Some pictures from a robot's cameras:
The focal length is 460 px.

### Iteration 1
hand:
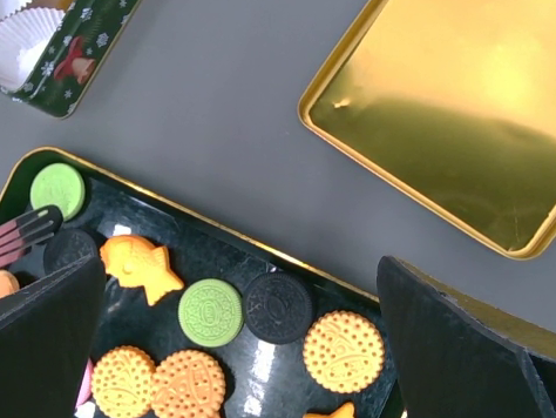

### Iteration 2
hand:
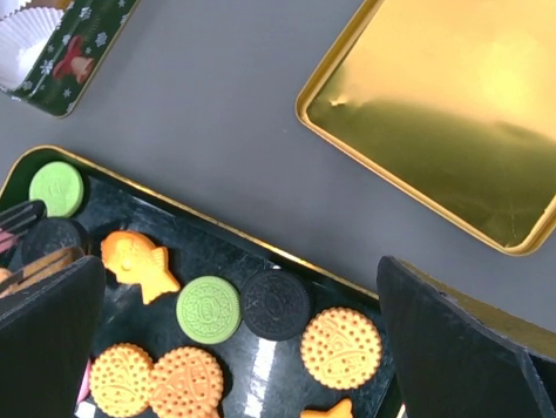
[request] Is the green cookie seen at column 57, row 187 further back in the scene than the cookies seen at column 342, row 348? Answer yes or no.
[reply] yes
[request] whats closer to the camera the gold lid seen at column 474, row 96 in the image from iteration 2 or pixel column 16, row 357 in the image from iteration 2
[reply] pixel column 16, row 357 in the image from iteration 2
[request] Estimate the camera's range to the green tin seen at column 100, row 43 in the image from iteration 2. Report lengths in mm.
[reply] 346
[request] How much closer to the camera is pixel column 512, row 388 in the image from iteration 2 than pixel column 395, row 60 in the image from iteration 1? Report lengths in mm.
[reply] 236
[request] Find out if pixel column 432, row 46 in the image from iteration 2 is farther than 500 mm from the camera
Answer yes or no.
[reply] no
